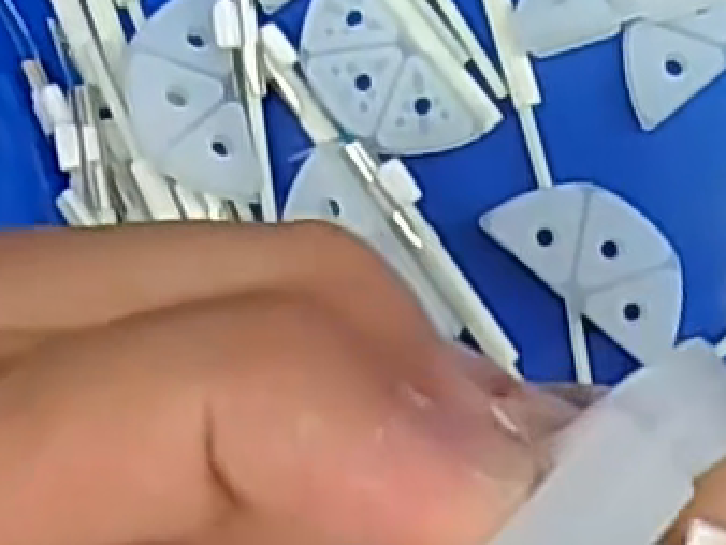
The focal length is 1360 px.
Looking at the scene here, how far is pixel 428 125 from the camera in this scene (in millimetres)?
240

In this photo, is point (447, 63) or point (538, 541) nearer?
point (538, 541)

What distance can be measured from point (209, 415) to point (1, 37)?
6.68 inches

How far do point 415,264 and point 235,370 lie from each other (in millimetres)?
141

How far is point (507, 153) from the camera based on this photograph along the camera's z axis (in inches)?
9.50

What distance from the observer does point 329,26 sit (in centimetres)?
24.2

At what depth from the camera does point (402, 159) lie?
0.239 meters

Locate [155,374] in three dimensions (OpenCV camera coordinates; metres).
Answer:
(-0.015, 0.007, 0.099)

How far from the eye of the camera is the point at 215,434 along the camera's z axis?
9.8 centimetres

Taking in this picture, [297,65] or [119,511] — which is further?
[297,65]

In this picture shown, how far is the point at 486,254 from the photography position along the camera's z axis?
23.9cm

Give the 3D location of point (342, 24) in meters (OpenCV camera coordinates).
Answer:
(-0.004, -0.044, 0.242)

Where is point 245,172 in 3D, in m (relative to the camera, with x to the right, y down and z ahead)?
(-0.021, -0.018, 0.242)

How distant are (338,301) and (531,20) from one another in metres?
0.138

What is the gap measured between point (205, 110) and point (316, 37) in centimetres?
2.4

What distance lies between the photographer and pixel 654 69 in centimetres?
23.4

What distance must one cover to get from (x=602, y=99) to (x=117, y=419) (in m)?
0.157

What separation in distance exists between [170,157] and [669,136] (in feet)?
0.288

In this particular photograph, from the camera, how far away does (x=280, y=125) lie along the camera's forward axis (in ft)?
0.797

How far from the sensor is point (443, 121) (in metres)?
0.240

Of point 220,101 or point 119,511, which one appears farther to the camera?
point 220,101
